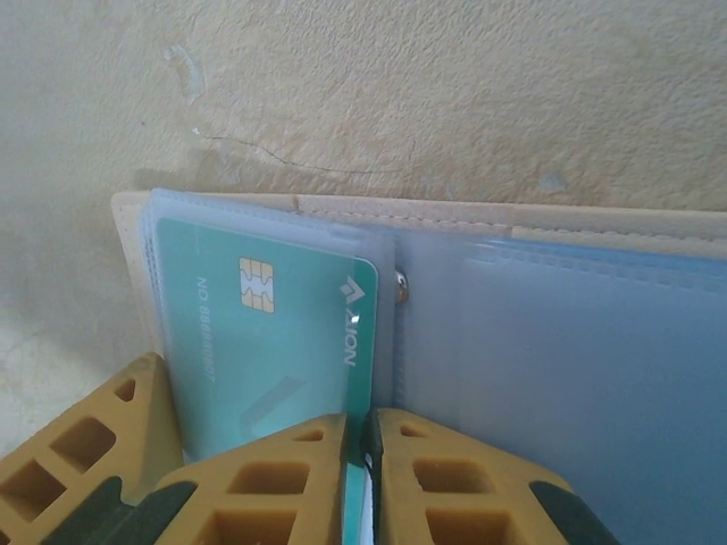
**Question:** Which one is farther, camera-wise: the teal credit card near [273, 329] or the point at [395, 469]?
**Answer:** teal credit card near [273, 329]

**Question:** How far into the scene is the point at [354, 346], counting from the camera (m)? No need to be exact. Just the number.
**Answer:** 0.09

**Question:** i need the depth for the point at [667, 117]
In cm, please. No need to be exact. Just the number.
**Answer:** 6

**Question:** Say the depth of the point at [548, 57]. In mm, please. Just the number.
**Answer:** 62

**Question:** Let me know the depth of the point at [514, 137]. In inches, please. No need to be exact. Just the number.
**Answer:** 3

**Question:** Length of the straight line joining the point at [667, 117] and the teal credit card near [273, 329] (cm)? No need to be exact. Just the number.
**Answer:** 8

